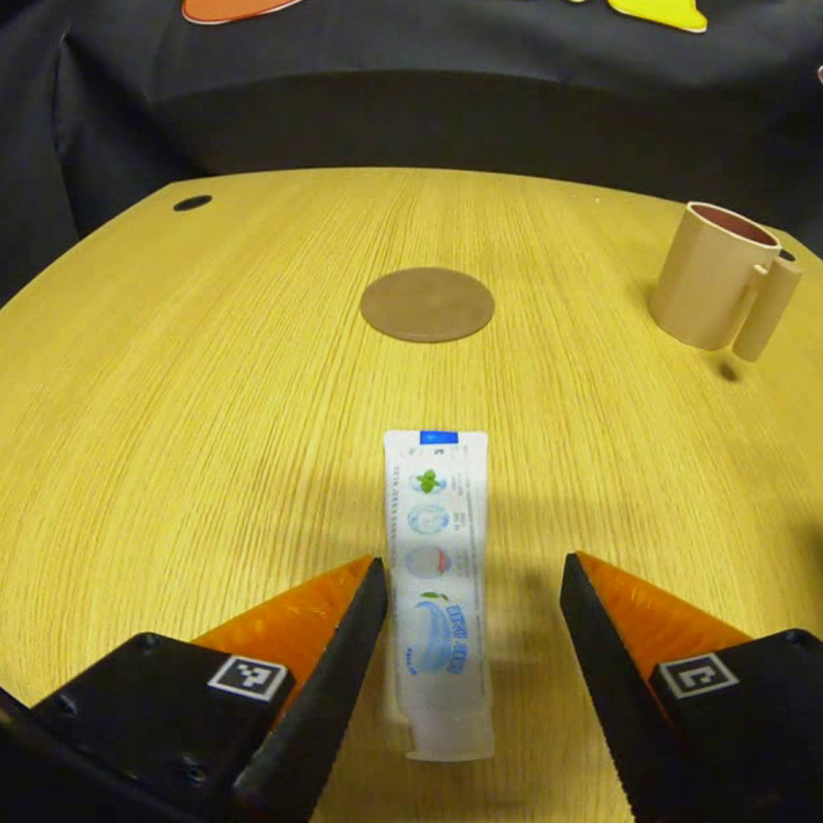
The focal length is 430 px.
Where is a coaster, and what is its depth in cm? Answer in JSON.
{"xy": [427, 304], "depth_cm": 29.6}
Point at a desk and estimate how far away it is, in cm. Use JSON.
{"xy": [160, 437], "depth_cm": 19.1}
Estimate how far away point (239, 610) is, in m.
0.14
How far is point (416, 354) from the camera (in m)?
0.26
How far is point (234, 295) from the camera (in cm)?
29.1
